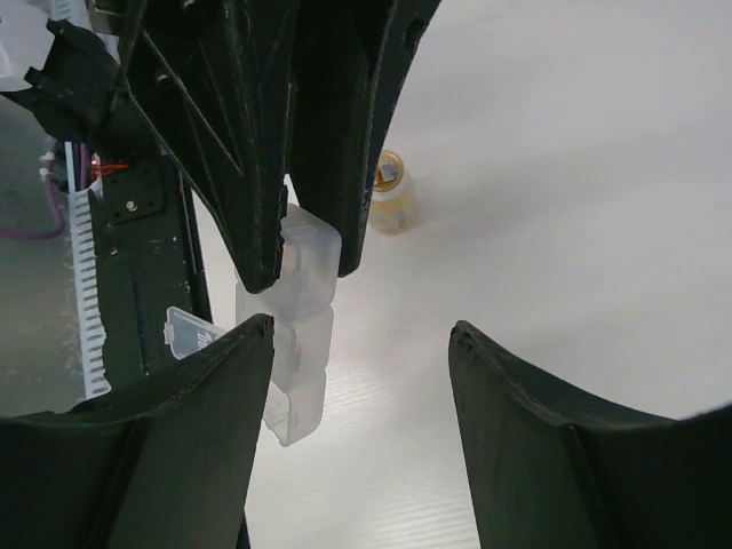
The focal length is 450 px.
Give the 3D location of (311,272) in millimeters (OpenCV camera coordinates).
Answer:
(-17, 0, 137)

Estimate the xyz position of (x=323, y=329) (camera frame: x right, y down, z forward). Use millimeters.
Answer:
(-15, 18, 147)

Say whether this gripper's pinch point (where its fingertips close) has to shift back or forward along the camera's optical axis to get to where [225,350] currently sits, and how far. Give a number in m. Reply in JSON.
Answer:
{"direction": "back", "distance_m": 0.038}

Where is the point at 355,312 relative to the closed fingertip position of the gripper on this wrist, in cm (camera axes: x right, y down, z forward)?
(-0.9, 2.0, 28.5)

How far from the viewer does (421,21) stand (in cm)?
12.8

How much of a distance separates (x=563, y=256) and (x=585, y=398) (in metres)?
0.368

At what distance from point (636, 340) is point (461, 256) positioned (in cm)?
17.0

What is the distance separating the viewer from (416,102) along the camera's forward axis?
0.475m

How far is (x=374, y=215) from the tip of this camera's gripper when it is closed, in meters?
0.260

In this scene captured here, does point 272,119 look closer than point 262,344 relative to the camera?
Yes

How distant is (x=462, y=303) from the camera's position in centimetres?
42.1

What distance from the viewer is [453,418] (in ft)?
1.313

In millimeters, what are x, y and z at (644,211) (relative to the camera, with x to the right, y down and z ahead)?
(260, -59, 417)

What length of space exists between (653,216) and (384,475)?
34.3 cm

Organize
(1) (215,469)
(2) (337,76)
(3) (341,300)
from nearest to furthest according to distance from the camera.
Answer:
(1) (215,469), (2) (337,76), (3) (341,300)

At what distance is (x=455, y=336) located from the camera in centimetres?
13.6

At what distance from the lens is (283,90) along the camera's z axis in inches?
4.43

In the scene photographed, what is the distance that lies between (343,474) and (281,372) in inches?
11.55

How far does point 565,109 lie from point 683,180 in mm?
129

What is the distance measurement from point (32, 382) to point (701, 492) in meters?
0.575

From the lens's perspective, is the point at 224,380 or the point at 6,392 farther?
the point at 6,392

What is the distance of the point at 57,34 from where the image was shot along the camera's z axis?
14.59 inches

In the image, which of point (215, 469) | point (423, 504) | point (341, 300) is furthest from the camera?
point (341, 300)

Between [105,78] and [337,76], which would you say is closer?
[337,76]

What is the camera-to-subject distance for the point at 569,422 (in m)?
0.063

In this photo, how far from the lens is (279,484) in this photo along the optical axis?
0.408 metres

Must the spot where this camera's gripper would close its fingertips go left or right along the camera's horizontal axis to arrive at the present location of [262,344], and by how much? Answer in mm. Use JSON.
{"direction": "left", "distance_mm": 29}
